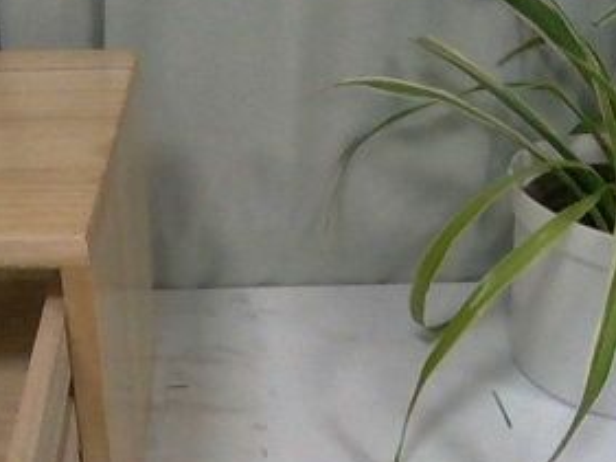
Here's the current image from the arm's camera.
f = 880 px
Operator: Given pixel x=351, y=255 and pixel x=213, y=434, return the one farther from the camera.
Robot: pixel x=351, y=255
Operator: Which is further into the scene, pixel x=358, y=349 or pixel x=73, y=309?
Robot: pixel x=358, y=349
Operator: How do pixel x=597, y=66 and pixel x=110, y=200 compare, which is closer to the camera?
Robot: pixel x=110, y=200
Operator: What's the camera's distance to pixel x=167, y=202, in centimetres? Leave out the unit.
Robot: 67.5
Operator: What's the 3D distance pixel x=167, y=202 to pixel x=110, y=200, in centimetres? Leave out the unit.
Robot: 30.2
